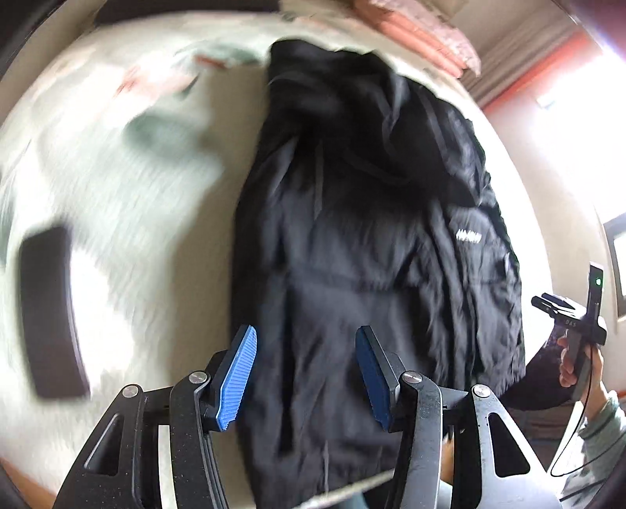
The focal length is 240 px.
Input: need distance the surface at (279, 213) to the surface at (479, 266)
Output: ~31.4 centimetres
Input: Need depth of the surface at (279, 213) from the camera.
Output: ~19.3 centimetres
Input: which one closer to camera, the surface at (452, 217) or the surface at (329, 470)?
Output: the surface at (329, 470)
